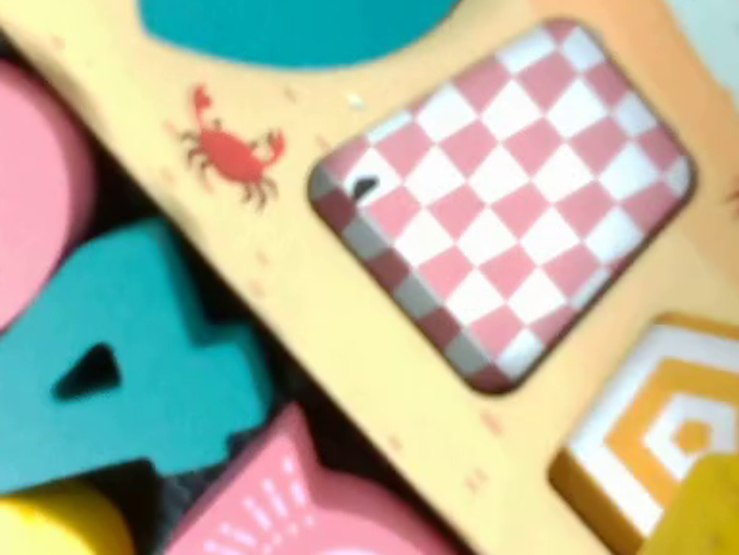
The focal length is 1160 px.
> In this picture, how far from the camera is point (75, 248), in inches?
Measured from the camera, point (75, 248) is 5.4 inches away.
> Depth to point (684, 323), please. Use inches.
Point (684, 323) appears at a camera distance of 5.4 inches.
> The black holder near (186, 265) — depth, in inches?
I can't answer that: there isn't a black holder in the photo.
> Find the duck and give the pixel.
I can't find the duck in this picture.
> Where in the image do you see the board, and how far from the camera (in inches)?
(538, 458), 5.6 inches
